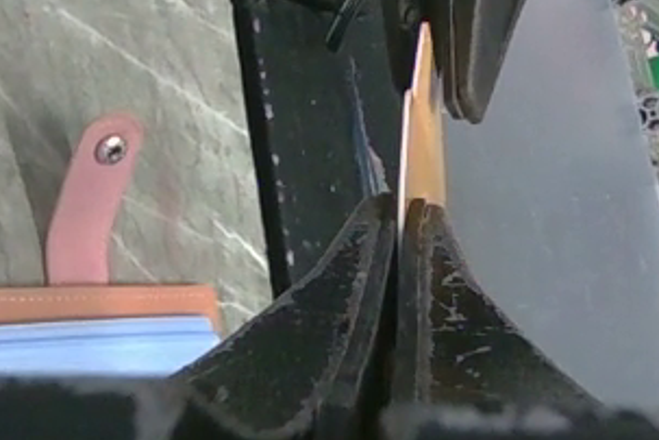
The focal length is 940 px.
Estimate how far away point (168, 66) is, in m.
0.351
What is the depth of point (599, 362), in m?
0.605
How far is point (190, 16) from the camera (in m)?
0.369
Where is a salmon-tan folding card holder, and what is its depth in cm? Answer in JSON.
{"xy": [79, 295], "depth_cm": 28.3}
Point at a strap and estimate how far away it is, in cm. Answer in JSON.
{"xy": [105, 153], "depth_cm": 28.5}
